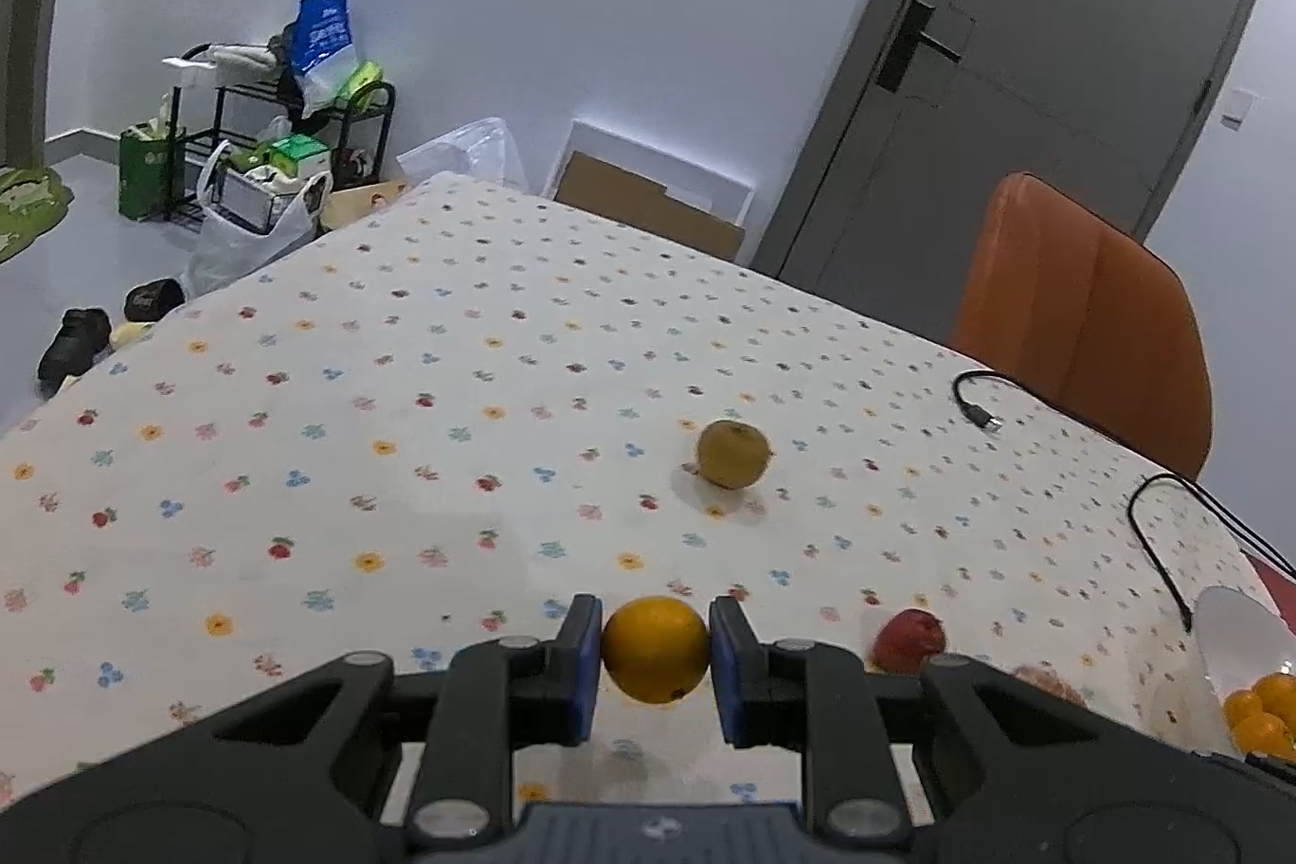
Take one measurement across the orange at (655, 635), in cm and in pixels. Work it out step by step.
Actual span ≈ 2.1 cm
Edge pixels: (655, 597), (655, 703)
Span in the image = 703 − 597 = 106 px
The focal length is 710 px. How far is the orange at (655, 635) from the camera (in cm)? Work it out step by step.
Depth = focal length × actual span ÷ span in the image = 710 × 2.1 ÷ 106 = 14.1 cm
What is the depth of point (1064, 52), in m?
1.26
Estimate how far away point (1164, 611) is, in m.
0.32
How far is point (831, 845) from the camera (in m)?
0.06
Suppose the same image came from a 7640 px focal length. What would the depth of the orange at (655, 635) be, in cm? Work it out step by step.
Depth = focal length × actual span ÷ span in the image = 7640 × 2.1 ÷ 106 = 151.4 cm
